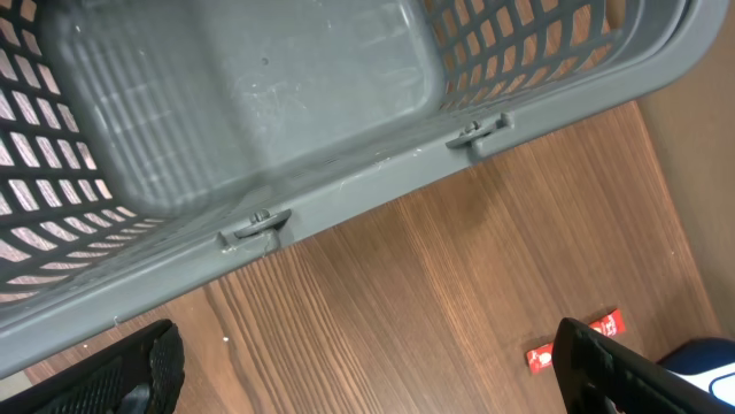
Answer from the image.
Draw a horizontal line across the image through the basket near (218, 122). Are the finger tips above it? No
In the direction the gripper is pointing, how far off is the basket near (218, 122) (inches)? Approximately 12.2 inches
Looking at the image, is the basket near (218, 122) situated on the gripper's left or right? Left
